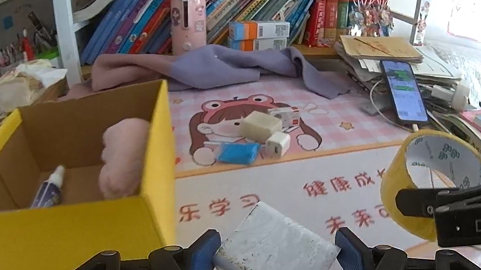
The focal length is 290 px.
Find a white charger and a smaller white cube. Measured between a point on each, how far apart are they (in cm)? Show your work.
White charger: at (277, 260), depth ~ 12.7 cm
Smaller white cube: at (277, 145), depth ~ 41.3 cm
Offset across the image ~ 6.9 cm
Depth offset = 41.3 - 12.7 = 28.6 cm
Straight-line distance = sqrt(offset across the image**2 + depth offset**2) = sqrt(6.9**2 + 28.6**2) = 29.4 cm
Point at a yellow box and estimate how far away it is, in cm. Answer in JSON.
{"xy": [67, 228], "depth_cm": 17.5}
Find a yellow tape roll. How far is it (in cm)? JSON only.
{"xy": [442, 152], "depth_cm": 22.9}
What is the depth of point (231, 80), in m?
0.607
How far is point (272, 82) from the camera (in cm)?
64.8
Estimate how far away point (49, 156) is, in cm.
33.9
